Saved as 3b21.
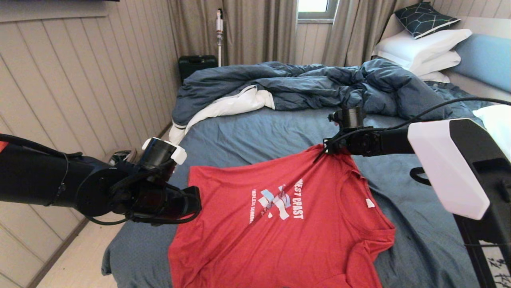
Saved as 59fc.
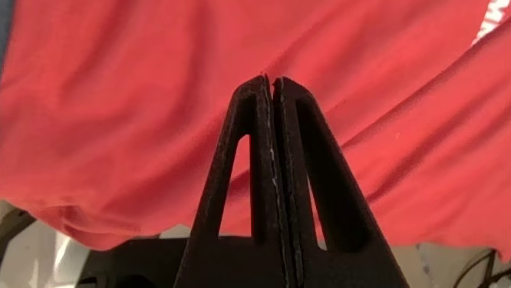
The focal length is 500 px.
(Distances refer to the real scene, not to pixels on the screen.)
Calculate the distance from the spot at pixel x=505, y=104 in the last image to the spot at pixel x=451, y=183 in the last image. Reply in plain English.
roughly 52 mm
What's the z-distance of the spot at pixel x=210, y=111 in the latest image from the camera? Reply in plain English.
About 204 mm from the camera.
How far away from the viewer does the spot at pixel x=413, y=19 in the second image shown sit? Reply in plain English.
The depth is 228 mm.
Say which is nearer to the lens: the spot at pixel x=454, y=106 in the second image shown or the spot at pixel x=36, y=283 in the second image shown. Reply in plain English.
The spot at pixel x=454, y=106 in the second image shown is closer to the camera.
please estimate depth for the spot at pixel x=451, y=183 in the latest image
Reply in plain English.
290 mm or so.
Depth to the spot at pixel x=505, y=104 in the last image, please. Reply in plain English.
About 276 mm.
